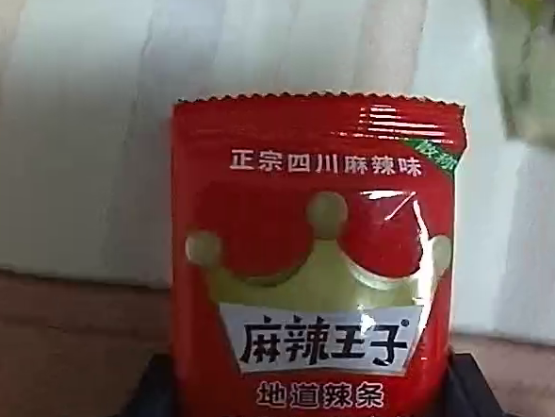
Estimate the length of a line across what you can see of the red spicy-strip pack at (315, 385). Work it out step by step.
True span ≈ 4.7 cm
Opposite edges: (180, 385), (438, 385)
Span in the image = 438 − 180 = 258 px
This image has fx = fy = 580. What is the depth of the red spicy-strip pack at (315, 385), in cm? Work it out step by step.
Depth = focal length × true span / span in the image = 580 × 4.7 / 258 = 10.6 cm
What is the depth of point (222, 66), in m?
0.13
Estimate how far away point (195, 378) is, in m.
0.10
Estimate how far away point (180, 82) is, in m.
0.13
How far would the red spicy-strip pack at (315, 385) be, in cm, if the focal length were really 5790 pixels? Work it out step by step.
Depth = focal length × true span / span in the image = 5790 × 4.7 / 258 = 105.5 cm
